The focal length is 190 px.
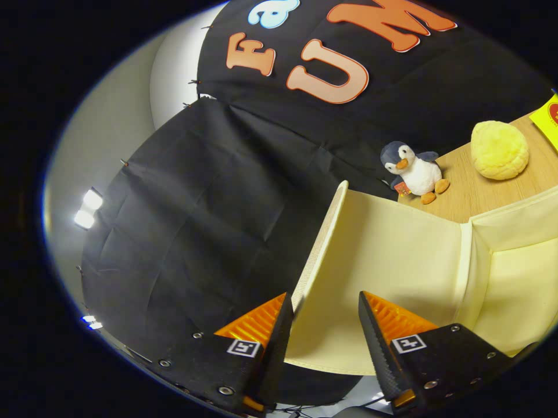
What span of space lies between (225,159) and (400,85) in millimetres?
794

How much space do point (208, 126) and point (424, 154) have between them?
96.6 cm

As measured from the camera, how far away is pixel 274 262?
0.767 meters

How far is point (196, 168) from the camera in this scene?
32.14 inches

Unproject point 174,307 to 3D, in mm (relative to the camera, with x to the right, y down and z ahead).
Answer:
(-497, 474, 639)

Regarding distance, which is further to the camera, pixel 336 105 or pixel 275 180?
pixel 275 180

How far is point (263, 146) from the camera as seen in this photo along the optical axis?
894 mm

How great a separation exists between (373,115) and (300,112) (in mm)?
331

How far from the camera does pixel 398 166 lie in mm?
437

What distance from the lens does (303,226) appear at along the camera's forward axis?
821mm

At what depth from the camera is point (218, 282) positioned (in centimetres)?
70.7

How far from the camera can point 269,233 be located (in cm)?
79.5

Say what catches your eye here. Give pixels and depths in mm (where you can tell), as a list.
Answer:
- wood counter (461, 197): 331 mm
- storage box (530, 273)

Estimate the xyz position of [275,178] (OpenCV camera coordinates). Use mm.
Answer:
(-18, -158, 857)

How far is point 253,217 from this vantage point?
803 millimetres

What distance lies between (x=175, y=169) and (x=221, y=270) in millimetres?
561

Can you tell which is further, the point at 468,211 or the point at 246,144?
the point at 246,144

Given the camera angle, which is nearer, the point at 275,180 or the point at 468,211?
the point at 468,211
